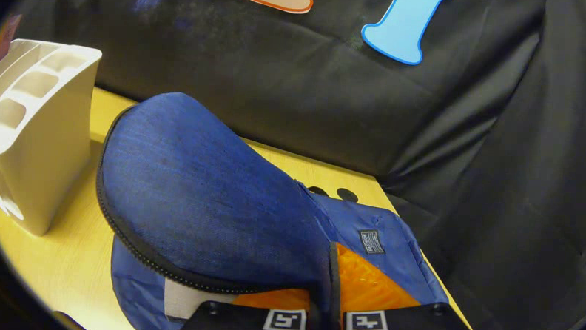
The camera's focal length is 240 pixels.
[request] Report the depth value at the schoolbag at <372, 242>.
A. 29.1 centimeters
B. 53.0 centimeters
[reply] A. 29.1 centimeters
[request] How far does the camera sit from the black cloth wall at <520, 168>?
A. 33.5 centimeters
B. 74.9 centimeters
C. 50.1 centimeters
D. 111.9 centimeters
[reply] C. 50.1 centimeters
[request] which one closer to camera, the spot at <330, 91> or the spot at <256, 11>?
A. the spot at <330, 91>
B. the spot at <256, 11>
[reply] B. the spot at <256, 11>
[request] Check if the spot at <314, 302> is closer to camera than the spot at <386, 193>.
A. Yes
B. No
[reply] A. Yes
[request] Next, the distance between the spot at <256, 11> and the schoolbag at <372, 242>.
A. 33.5 centimeters
B. 49.6 centimeters
C. 22.6 centimeters
D. 73.6 centimeters
[reply] B. 49.6 centimeters
[request] Calculate the distance from the spot at <371, 167> to the black cloth wall at <520, 168>.
A. 52.9 centimeters
B. 29.1 centimeters
[reply] A. 52.9 centimeters
